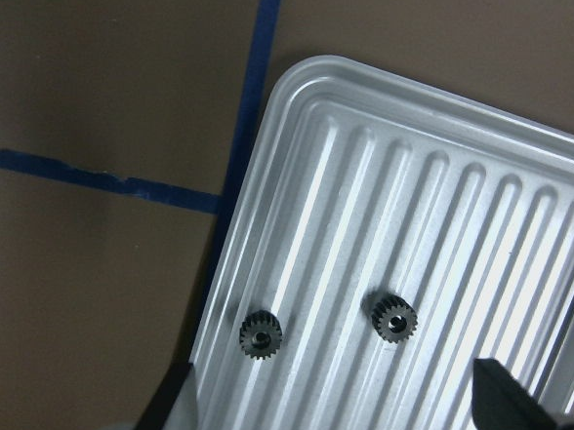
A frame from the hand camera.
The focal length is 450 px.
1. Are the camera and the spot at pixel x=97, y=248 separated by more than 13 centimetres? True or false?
true
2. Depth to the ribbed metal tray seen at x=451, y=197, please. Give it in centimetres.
22.6 centimetres
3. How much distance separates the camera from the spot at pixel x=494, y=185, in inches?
8.9 inches
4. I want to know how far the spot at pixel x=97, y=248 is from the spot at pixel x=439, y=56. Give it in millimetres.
195 millimetres
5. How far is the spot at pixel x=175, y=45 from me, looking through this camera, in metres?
0.215 metres
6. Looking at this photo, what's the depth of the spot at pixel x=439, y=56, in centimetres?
21.6 centimetres
